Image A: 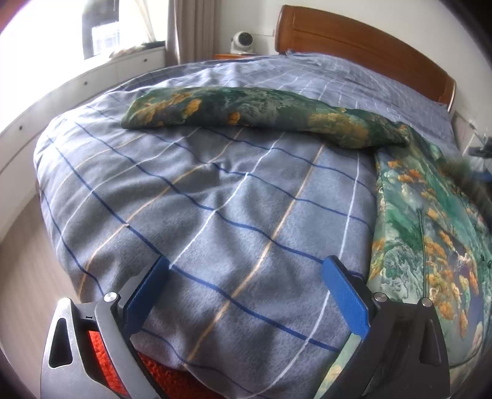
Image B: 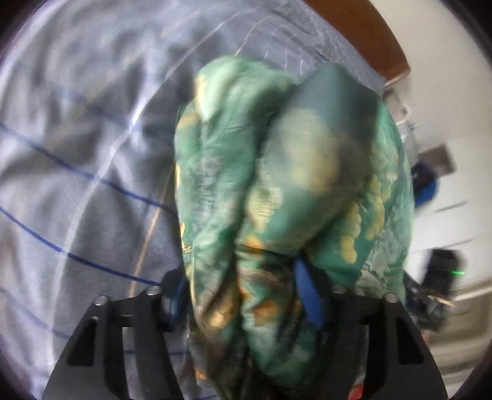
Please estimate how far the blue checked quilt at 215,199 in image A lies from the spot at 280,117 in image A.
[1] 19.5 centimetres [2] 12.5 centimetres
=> 2
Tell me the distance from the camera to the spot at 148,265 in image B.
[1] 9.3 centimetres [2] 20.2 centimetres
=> 1
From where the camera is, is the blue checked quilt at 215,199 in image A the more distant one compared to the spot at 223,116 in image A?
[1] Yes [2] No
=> 2
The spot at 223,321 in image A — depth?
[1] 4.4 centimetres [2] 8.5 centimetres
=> 2
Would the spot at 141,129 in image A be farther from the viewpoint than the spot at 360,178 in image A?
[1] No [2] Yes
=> 2
